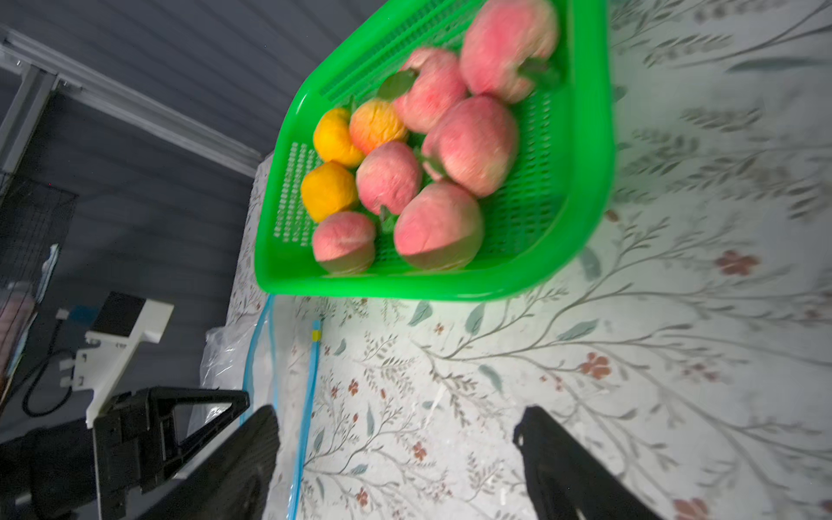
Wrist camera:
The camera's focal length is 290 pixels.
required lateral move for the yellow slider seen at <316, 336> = left
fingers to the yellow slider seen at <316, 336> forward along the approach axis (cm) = 24.7
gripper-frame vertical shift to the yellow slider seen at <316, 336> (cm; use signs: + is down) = 18.1
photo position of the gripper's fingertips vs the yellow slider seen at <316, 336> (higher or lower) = lower
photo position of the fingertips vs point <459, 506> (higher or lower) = higher
